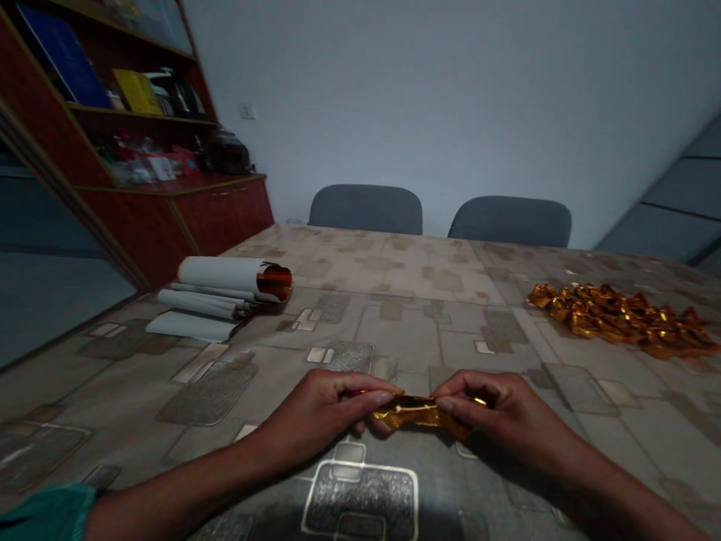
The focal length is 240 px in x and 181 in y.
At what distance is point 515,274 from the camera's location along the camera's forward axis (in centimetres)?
54.7

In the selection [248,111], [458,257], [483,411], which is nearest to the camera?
[483,411]

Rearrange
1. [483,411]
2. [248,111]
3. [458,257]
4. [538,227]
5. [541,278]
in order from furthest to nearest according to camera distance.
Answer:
[248,111] → [538,227] → [458,257] → [541,278] → [483,411]

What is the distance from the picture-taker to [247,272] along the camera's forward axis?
356 mm

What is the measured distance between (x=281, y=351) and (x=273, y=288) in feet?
0.48

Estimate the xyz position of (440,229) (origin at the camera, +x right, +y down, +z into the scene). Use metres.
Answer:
(0.505, -0.345, 1.429)

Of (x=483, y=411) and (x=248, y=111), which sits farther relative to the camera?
(x=248, y=111)

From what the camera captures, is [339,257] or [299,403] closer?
[299,403]

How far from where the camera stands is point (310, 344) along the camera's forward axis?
35.2 centimetres

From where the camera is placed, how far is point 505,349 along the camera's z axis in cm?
33.9

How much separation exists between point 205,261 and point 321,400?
30.0cm

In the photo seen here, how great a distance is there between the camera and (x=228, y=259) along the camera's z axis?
363 mm

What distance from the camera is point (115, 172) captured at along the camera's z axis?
1.13 m

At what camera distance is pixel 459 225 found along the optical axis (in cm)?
78.0

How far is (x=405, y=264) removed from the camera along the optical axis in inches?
22.74

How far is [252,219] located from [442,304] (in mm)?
1553

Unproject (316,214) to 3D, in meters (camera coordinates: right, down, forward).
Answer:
(-0.155, -0.265, 0.860)

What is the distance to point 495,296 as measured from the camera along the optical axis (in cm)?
46.3

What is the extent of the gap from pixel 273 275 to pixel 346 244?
0.30m

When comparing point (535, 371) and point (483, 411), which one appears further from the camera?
point (535, 371)

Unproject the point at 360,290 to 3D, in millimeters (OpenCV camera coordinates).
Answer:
(2, 52, 475)

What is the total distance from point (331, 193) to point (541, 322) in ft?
2.49

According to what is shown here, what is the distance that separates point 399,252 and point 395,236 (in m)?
0.13
